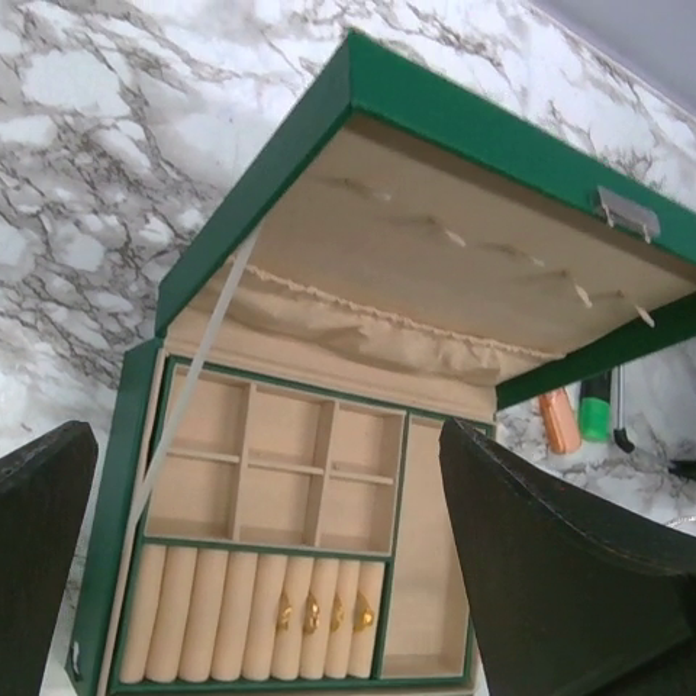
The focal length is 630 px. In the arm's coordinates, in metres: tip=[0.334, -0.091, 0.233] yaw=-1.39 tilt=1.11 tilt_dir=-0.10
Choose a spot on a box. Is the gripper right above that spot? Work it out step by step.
Box: pixel (432, 267)
Where the gripper would land: (86, 449)
Error right in the picture ≈ 0.117 m
Error up in the picture ≈ 0.078 m
Picture right, in the arm's axes = (cos(yaw), sin(yaw)) = (cos(-1.39), sin(-1.39)) = (0.180, -0.984)
Picture up, in the arm's axes = (-sin(yaw), cos(yaw)) = (0.984, 0.180)
Move = error right × picture right + error up × picture up = 0.117 × (0.180, -0.984) + 0.078 × (0.984, 0.180) = (0.098, -0.101) m
Goal = tip + move = (0.334, -0.091) + (0.098, -0.101) = (0.432, -0.192) m
Length of the move = √(0.098² + (-0.101)²) = 0.141 m
Lined up (within 0.02 m)? 0.141 ≥ 0.02, so no
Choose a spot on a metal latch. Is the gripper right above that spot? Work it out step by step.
Metal latch: pixel (625, 213)
Where the gripper would land: (86, 449)
Error right in the picture ≈ 0.132 m
Error up in the picture ≈ 0.077 m
Picture right, in the arm's axes = (cos(yaw), sin(yaw)) = (cos(-1.39), sin(-1.39)) = (0.180, -0.984)
Picture up, in the arm's axes = (-sin(yaw), cos(yaw)) = (0.984, 0.180)
Move = error right × picture right + error up × picture up = 0.132 × (0.180, -0.984) + 0.077 × (0.984, 0.180) = (0.100, -0.116) m
Goal = tip + move = (0.334, -0.091) + (0.100, -0.116) = (0.434, -0.207) m
Length of the move = √(0.100² + (-0.116)²) = 0.153 m
Lined up (within 0.02 m)? 0.153 ≥ 0.02, so no
